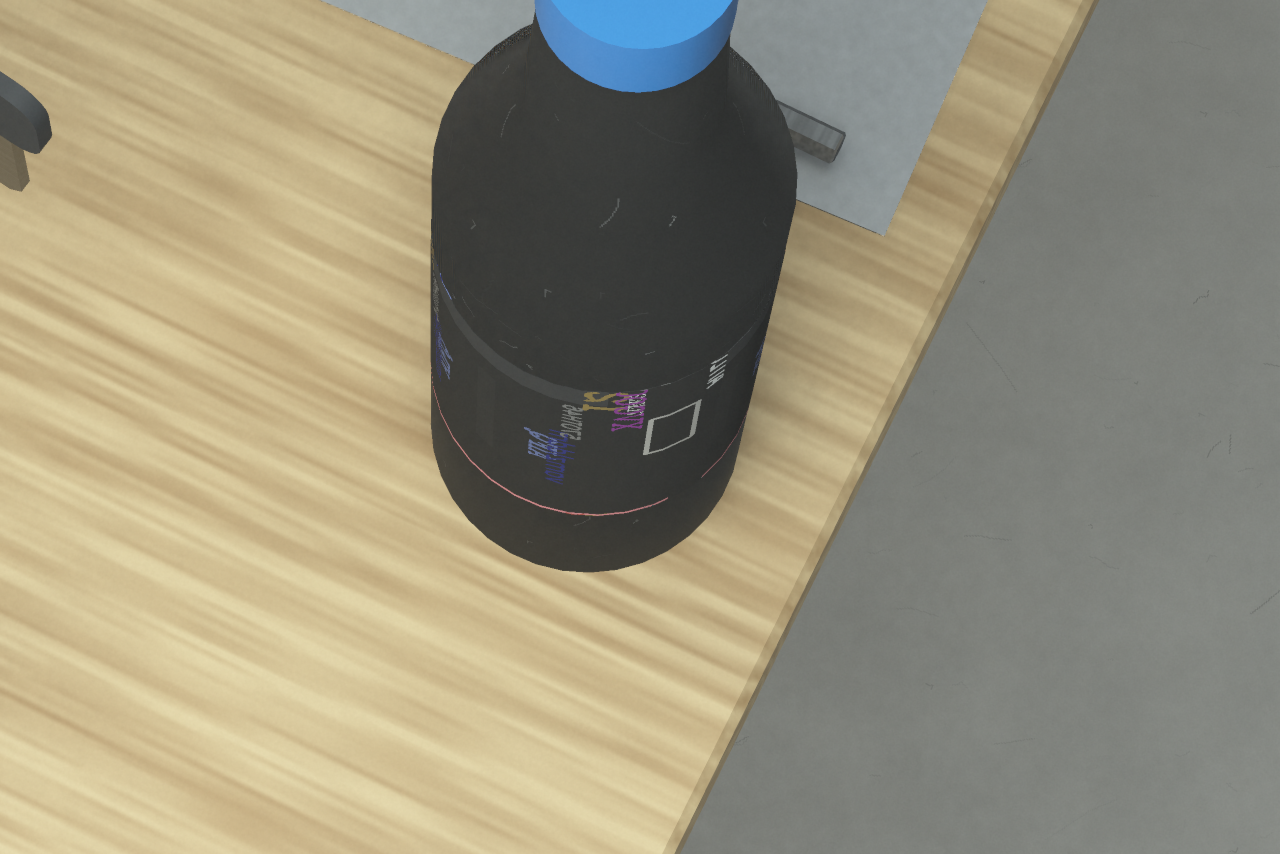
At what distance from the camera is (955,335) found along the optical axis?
5.508ft

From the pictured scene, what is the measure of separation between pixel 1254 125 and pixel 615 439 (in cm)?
97.8

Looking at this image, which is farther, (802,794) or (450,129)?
(802,794)

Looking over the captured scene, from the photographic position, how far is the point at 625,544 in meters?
0.84

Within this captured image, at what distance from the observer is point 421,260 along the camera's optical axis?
0.87 m

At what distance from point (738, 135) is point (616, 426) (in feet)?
0.26

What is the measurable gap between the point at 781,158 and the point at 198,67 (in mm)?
194

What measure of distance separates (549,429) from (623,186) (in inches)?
3.51

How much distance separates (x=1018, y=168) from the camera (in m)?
1.70

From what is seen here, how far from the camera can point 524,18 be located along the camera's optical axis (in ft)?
2.90

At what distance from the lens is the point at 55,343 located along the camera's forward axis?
0.86m

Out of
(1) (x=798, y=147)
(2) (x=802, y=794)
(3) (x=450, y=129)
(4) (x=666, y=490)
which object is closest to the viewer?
(3) (x=450, y=129)

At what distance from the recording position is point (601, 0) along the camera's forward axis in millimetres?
638

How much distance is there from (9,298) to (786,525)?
0.514 ft

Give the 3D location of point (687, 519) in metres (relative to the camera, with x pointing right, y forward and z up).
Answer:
(0.009, 0.841, -0.017)

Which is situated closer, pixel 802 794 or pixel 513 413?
pixel 513 413

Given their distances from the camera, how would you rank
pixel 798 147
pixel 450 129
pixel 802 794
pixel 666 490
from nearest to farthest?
1. pixel 450 129
2. pixel 666 490
3. pixel 798 147
4. pixel 802 794

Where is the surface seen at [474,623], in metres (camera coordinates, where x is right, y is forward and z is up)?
(-0.032, 0.849, -0.037)

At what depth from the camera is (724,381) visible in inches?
30.06

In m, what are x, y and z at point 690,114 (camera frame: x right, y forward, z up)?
(0.008, 0.669, 0.047)

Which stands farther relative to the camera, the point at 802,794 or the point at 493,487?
the point at 802,794

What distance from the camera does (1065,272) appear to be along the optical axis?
168.8cm

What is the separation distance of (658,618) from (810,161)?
3.86 inches
